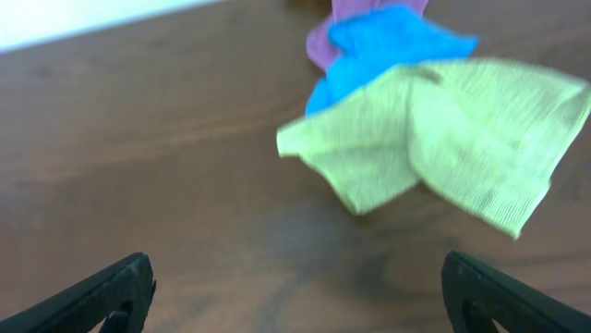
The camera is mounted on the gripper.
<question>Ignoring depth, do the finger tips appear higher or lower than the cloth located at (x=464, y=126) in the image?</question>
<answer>The finger tips are lower in the image.</answer>
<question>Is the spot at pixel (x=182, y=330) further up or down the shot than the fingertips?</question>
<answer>In the shot, the spot at pixel (x=182, y=330) appears further down.</answer>
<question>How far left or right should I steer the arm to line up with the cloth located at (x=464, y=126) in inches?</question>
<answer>Measured left/right from the fingertips, the cloth located at (x=464, y=126) sits 6.7 inches right.</answer>
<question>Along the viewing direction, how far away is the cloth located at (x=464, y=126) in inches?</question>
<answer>Seen from the camera, the cloth located at (x=464, y=126) lies at a depth of 11.8 inches.</answer>
